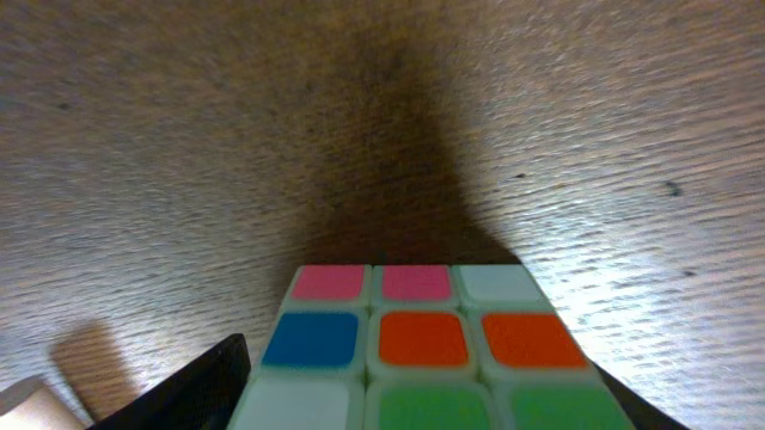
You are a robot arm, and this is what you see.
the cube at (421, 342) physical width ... 1.8 centimetres.
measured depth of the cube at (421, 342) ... 6.9 centimetres.
